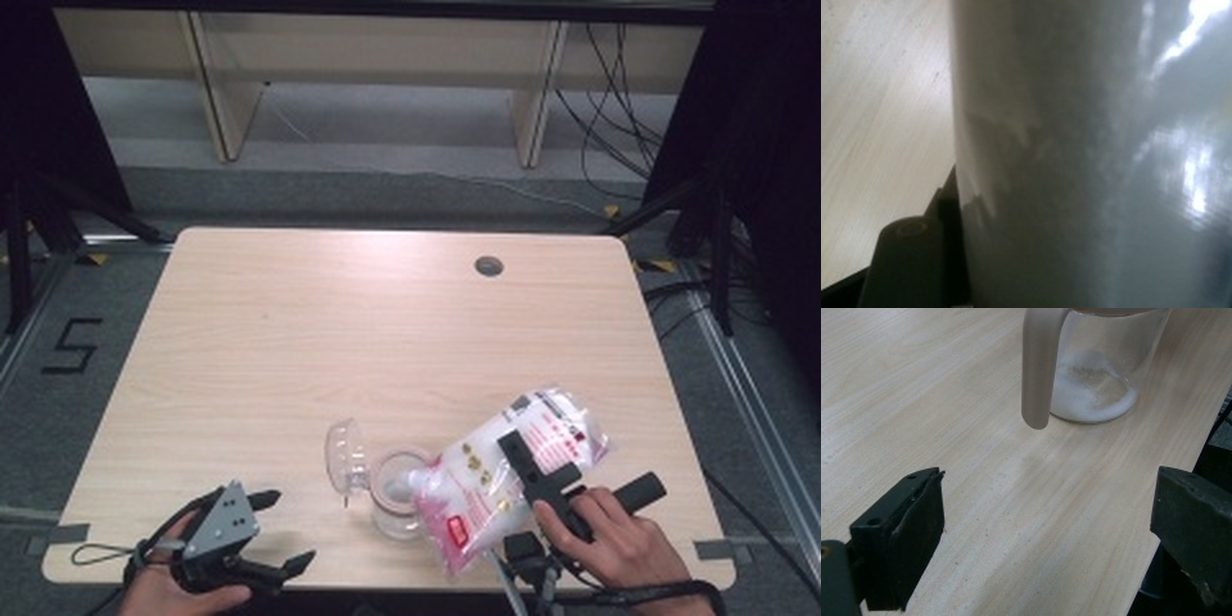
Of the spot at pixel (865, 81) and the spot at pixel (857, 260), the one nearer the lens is the spot at pixel (865, 81).
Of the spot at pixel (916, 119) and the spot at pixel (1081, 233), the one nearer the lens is the spot at pixel (1081, 233).
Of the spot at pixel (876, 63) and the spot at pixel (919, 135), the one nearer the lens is the spot at pixel (876, 63).
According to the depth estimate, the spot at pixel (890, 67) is 0.270 m from the camera.
